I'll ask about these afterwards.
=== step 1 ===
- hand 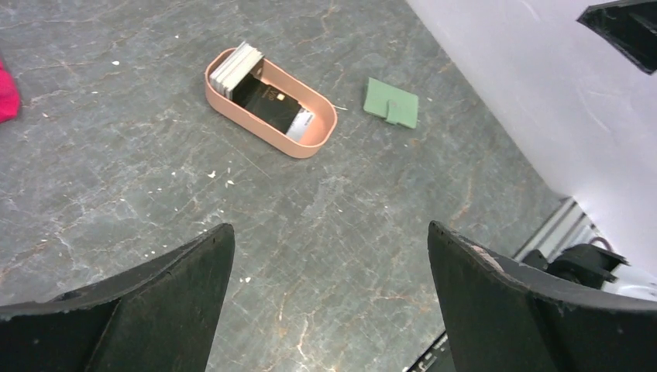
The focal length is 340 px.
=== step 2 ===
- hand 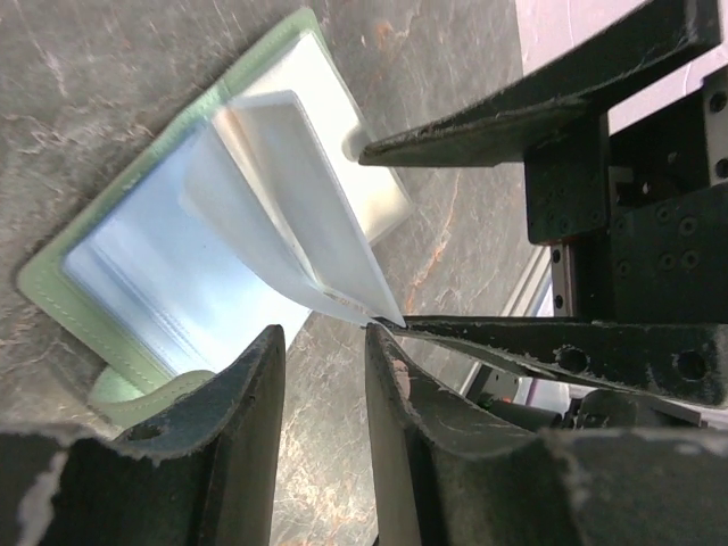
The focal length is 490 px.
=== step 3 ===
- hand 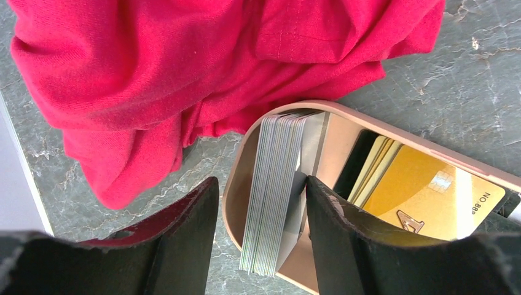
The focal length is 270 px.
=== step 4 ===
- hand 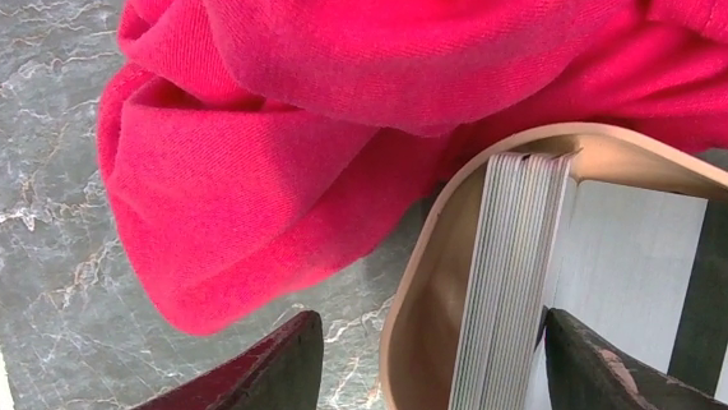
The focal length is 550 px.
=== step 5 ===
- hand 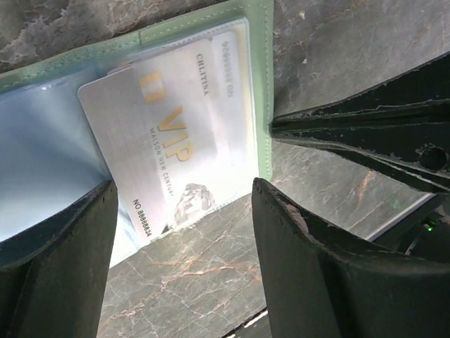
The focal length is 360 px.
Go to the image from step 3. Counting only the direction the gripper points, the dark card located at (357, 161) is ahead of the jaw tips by 1.6 cm.
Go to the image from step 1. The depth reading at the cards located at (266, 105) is 50.4 cm.
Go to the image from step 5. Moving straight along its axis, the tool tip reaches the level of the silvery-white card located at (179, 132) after 2.1 cm.
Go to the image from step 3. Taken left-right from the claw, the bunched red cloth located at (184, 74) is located 3.1 cm to the left.
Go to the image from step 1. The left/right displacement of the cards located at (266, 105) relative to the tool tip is 9.6 cm to the left.
